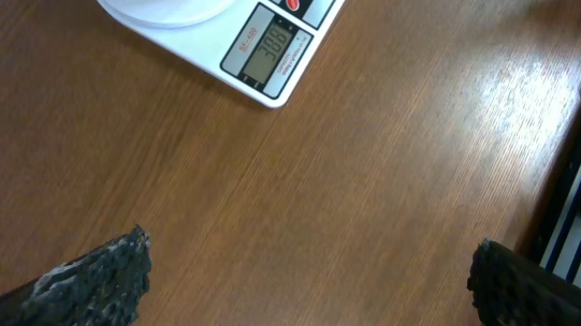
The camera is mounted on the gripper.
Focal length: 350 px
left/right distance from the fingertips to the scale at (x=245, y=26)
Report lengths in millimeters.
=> Left 60 millimeters
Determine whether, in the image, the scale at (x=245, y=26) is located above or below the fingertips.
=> Above
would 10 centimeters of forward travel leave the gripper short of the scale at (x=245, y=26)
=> Yes
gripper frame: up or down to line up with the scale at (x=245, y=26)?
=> Up
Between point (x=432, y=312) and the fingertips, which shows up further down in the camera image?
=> Point (x=432, y=312)
